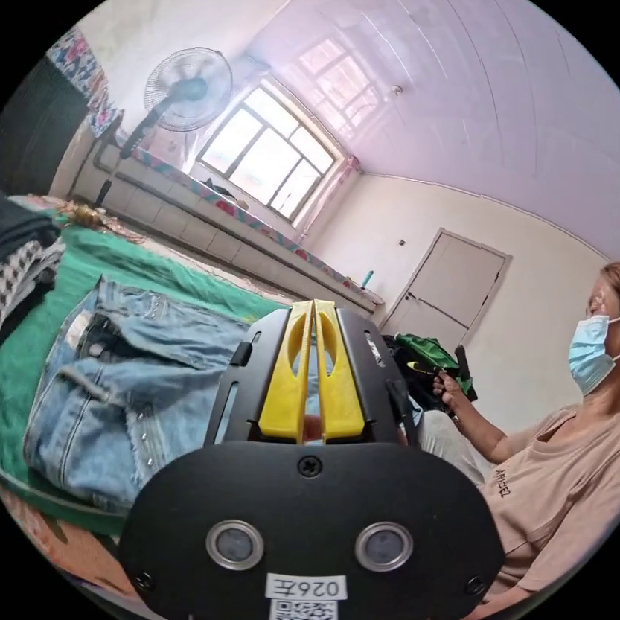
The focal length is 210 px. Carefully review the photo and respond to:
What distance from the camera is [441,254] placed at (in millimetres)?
2550

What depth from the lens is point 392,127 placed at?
2197 mm

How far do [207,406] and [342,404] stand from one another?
0.238m

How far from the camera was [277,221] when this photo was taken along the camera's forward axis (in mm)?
3681

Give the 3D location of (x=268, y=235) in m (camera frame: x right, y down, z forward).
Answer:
(-0.329, -0.584, 1.573)

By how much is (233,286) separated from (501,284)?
9.638 ft

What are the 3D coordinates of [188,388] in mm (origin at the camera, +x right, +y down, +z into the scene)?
(-159, 103, 237)

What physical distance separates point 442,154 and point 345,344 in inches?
135.66

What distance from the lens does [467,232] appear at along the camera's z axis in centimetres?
235.5

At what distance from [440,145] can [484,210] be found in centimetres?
113.1

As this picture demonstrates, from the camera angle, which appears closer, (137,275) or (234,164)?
(137,275)

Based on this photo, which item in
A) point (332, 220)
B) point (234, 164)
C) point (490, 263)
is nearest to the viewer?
point (490, 263)

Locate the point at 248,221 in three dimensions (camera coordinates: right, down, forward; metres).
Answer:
(-0.451, -0.648, 1.427)

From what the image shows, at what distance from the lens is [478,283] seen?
2.152 m

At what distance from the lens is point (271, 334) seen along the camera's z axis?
0.097 meters

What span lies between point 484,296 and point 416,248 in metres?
1.212

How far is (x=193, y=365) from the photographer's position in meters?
0.292

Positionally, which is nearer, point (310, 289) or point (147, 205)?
point (147, 205)

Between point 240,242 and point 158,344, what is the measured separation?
4.429 ft

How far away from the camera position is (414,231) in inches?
114.40

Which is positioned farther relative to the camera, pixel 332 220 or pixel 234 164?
pixel 332 220

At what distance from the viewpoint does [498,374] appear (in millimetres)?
1753

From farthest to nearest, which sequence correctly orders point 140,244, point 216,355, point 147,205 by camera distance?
point 147,205 → point 140,244 → point 216,355
